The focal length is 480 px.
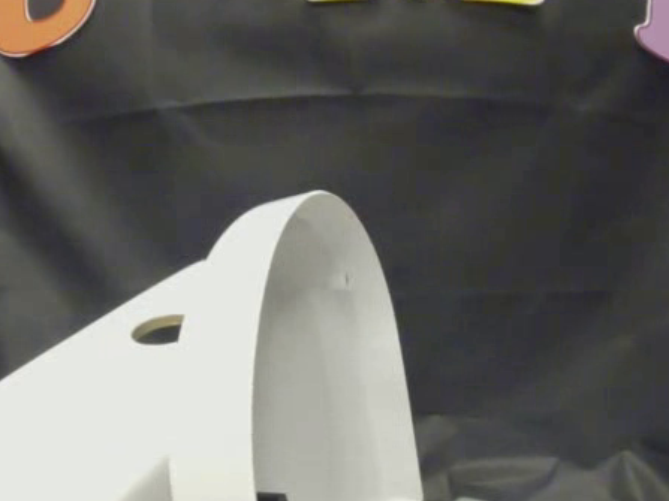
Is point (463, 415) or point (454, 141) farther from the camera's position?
point (463, 415)

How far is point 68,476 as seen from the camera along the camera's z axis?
138 millimetres

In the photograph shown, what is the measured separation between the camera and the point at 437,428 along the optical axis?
40.55 inches

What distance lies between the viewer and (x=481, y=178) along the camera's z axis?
0.83 m

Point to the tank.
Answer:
(63, 446)

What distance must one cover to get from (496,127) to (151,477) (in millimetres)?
811

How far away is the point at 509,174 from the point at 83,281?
0.91 meters

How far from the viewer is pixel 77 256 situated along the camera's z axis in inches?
37.34

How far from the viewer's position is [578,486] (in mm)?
955

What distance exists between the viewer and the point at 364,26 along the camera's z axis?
0.75m

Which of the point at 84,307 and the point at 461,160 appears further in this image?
the point at 84,307

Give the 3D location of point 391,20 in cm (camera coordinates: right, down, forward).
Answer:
(10.7, -46.4, 73.9)

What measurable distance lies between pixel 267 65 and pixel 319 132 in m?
0.17

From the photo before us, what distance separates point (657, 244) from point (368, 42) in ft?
2.26

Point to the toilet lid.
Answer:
[295, 364]

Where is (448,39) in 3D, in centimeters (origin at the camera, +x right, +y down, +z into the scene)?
(20.1, -42.5, 74.0)

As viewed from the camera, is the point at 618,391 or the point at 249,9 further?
the point at 618,391

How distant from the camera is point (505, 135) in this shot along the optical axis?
0.79 metres

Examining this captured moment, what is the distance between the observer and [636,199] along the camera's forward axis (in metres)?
0.79
